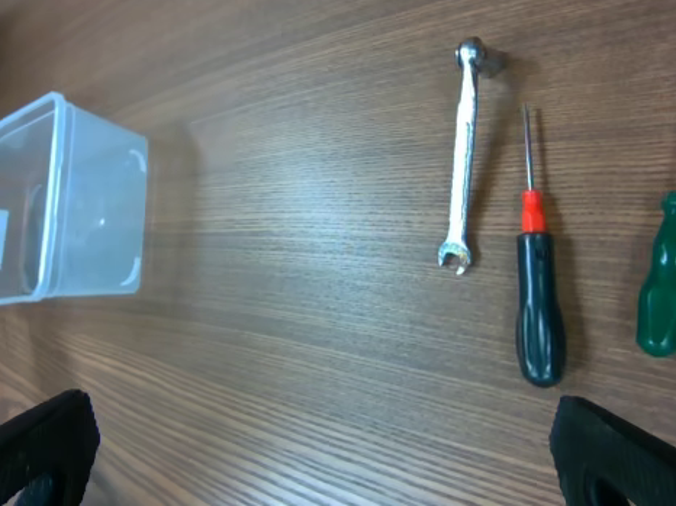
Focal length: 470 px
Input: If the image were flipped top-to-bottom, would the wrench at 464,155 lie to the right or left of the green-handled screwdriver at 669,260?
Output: left
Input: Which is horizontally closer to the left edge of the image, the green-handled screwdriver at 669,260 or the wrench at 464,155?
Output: the wrench
